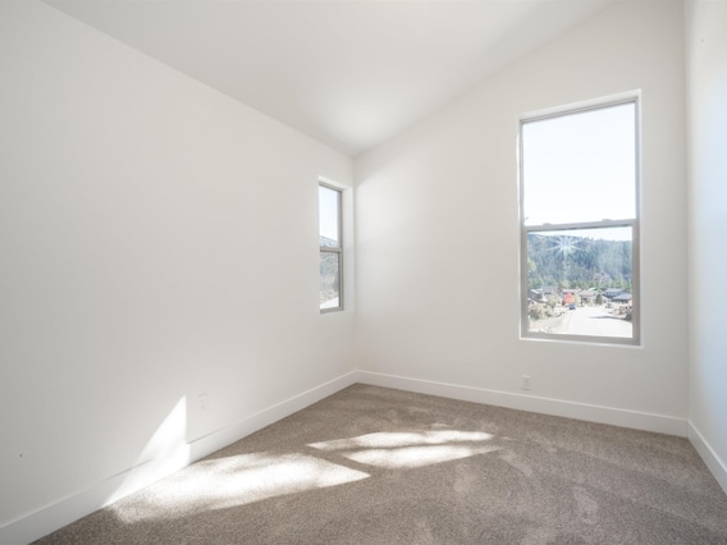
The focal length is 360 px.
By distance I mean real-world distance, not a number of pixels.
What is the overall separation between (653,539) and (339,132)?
11.8 feet

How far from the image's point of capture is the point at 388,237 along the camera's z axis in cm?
390

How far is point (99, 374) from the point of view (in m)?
1.99

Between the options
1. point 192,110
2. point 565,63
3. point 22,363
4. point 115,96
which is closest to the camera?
point 22,363

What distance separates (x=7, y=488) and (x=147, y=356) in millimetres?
765

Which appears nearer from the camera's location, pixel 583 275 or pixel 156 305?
pixel 156 305

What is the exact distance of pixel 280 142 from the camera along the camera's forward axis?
316 cm

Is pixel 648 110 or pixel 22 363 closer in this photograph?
pixel 22 363

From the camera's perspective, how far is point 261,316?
2.97 meters

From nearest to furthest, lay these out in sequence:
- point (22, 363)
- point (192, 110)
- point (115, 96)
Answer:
point (22, 363), point (115, 96), point (192, 110)

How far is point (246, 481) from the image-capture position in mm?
2175

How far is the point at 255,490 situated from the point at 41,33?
2.59 m

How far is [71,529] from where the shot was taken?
71.7 inches

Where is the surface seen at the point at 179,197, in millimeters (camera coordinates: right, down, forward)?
(-1193, -489, 2392)

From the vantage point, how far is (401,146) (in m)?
3.80

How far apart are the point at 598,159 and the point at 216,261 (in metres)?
3.18

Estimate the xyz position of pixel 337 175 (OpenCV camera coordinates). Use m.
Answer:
(-0.28, -1.04, 3.85)

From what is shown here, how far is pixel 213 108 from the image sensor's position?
260 centimetres

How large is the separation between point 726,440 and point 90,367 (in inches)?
138

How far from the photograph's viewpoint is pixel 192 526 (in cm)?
180

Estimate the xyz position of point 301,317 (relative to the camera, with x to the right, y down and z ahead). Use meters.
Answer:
(-0.58, 0.43, 3.38)

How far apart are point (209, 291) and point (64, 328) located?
2.72 ft
